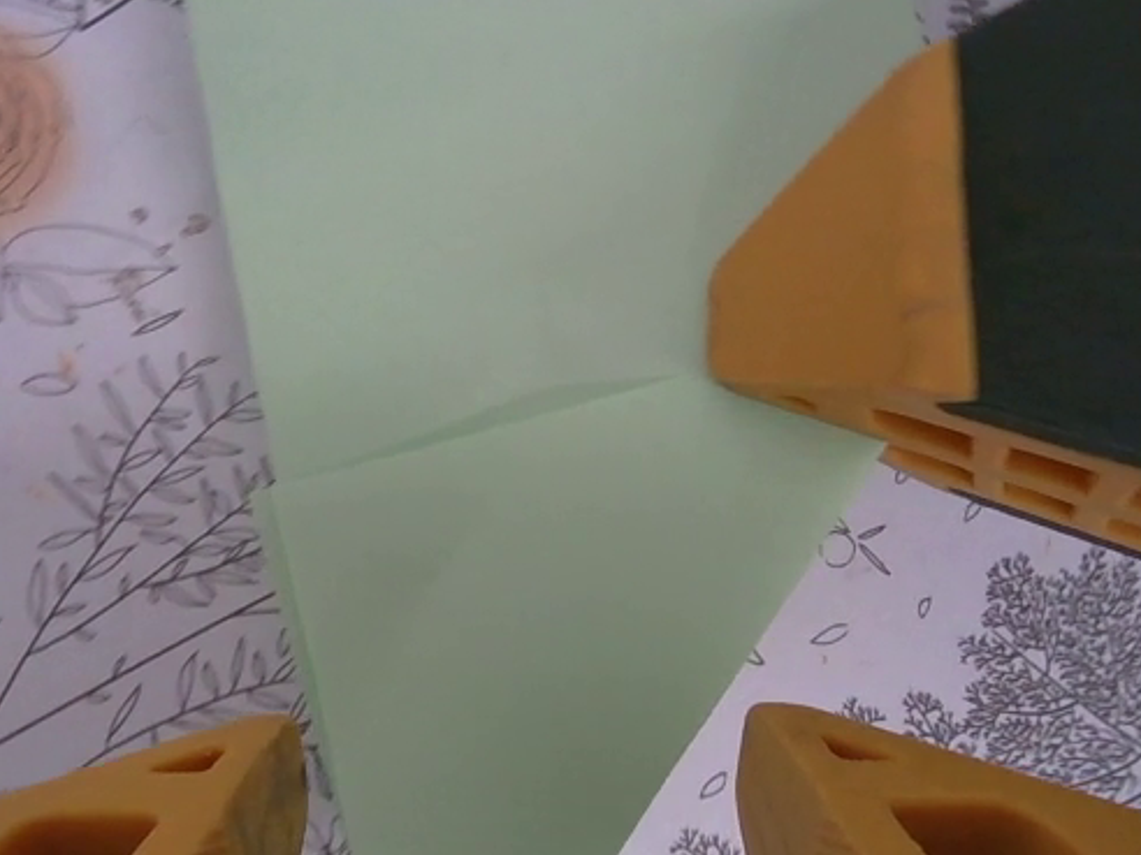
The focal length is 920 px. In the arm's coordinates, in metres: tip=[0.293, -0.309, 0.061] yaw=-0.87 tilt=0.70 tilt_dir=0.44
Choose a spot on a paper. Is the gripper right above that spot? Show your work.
Paper: at (509, 91)
Spot straight below the gripper: (474, 725)
Error right in the image ≈ 0.004 m
Error up in the image ≈ 0.088 m
Image right, in the arm's axes = (cos(yaw), sin(yaw)) = (cos(-0.87), sin(-0.87)) = (0.645, -0.764)
Image up, in the arm's axes = (-sin(yaw), cos(yaw)) = (0.764, 0.645)
Move = error right * image right + error up * image up = 0.004 * (0.645, -0.764) + 0.088 * (0.764, 0.645) = (0.070, 0.054) m
Target = tip + move = (0.293, -0.309) + (0.070, 0.054) = (0.363, -0.255) m
Distance to move = sqrt(0.070^2 + 0.054^2) = 0.088 m
Lined up (within 0.02 m)? 0.088 >= 0.02, so no
